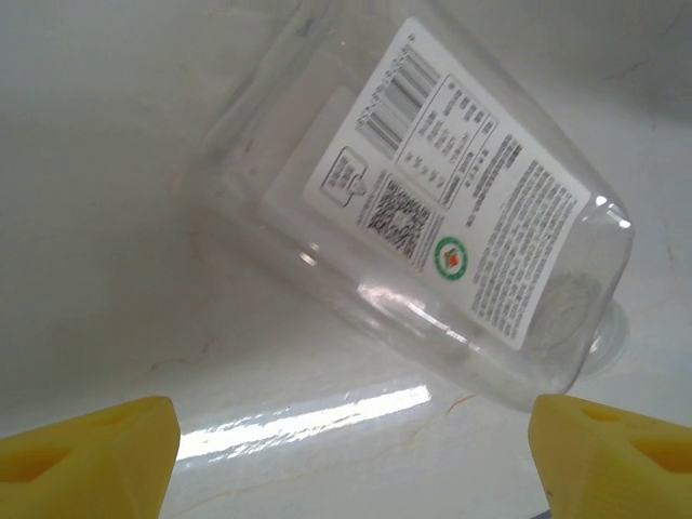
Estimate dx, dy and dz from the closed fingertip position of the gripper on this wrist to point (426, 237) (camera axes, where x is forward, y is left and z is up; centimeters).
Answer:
(2.5, -2.1, 4.1)

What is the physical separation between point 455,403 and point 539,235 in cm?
8.5

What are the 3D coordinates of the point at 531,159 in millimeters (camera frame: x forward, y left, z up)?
(132, -58, 31)

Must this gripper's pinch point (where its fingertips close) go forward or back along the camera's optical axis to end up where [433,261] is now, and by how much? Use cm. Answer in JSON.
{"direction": "forward", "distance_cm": 2.6}

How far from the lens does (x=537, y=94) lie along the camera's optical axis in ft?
0.661

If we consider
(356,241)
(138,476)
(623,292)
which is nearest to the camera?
(138,476)

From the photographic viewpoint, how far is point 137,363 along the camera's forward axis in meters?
0.133

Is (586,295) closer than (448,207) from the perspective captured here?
No

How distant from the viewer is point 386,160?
0.112 metres

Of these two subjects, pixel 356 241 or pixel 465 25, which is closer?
pixel 356 241

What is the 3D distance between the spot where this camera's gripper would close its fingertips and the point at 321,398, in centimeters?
6.7

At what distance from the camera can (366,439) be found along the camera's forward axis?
0.165 metres

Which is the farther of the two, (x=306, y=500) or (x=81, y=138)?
(x=306, y=500)

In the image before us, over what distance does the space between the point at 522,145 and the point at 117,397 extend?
148 mm

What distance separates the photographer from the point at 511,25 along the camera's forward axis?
19.4 cm

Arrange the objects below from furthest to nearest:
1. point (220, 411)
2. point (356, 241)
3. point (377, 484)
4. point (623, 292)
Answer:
1. point (623, 292)
2. point (377, 484)
3. point (220, 411)
4. point (356, 241)

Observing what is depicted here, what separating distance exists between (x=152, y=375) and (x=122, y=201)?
0.056 m

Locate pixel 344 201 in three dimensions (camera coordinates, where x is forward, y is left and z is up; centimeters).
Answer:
(10.7, 0.1, 1.4)

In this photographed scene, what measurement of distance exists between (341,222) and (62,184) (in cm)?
8.5

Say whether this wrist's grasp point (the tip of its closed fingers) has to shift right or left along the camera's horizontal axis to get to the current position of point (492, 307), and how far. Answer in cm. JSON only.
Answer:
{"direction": "right", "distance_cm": 4.3}

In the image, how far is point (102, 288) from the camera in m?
0.129

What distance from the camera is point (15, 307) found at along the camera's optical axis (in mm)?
120

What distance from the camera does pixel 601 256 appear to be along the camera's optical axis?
14.7cm

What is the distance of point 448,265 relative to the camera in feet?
0.400

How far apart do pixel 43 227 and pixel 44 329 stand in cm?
3.0

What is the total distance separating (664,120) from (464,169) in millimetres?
198

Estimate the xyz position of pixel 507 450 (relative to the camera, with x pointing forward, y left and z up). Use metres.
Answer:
(0.195, -0.074, -0.088)
